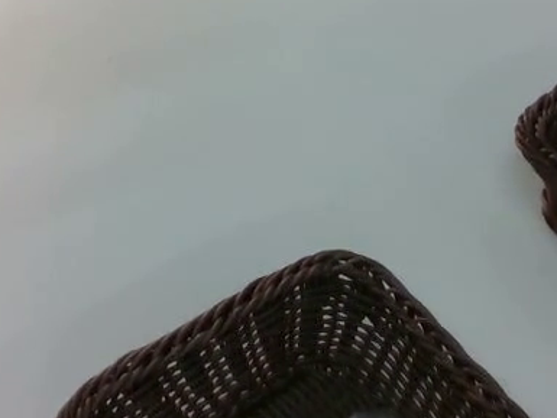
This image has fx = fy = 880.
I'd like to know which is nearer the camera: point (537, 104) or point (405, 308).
Point (405, 308) is closer.
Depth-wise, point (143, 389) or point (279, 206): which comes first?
I'd say point (143, 389).
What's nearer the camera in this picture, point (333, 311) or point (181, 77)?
Point (333, 311) is the nearer one.
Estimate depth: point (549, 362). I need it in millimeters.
The depth is 498 millimetres.
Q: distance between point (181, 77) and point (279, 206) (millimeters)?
I get 136 millimetres.
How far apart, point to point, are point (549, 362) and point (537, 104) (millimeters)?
They're about 153 millimetres apart.
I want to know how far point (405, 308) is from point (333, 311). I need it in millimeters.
Close to 42 millimetres.
